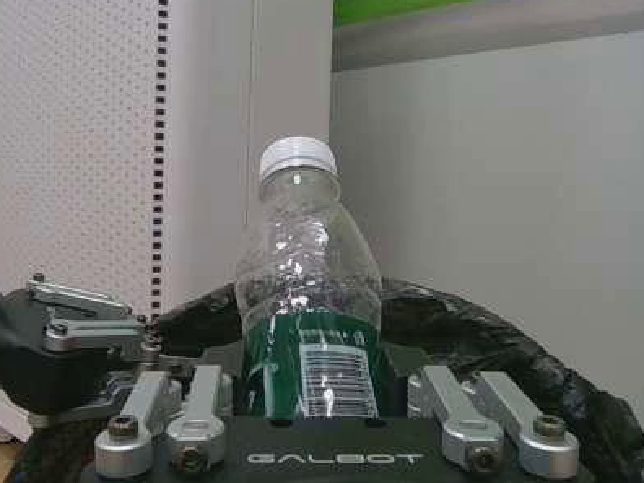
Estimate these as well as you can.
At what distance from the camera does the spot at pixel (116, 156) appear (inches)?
30.7 inches
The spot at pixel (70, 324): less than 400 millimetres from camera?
yes
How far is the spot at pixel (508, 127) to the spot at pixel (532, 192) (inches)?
4.3 inches
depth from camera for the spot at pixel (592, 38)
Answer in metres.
0.922 metres
